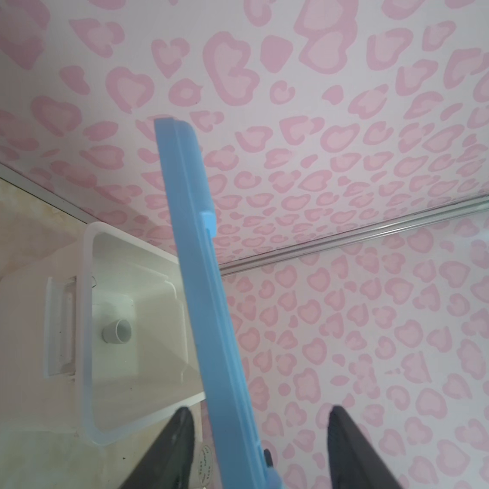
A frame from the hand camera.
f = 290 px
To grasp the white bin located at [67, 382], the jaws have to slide left.
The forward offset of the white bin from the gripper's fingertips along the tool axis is 6.3 inches.
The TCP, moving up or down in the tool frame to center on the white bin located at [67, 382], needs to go 6.3 inches down.
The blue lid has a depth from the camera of 3.1 inches.
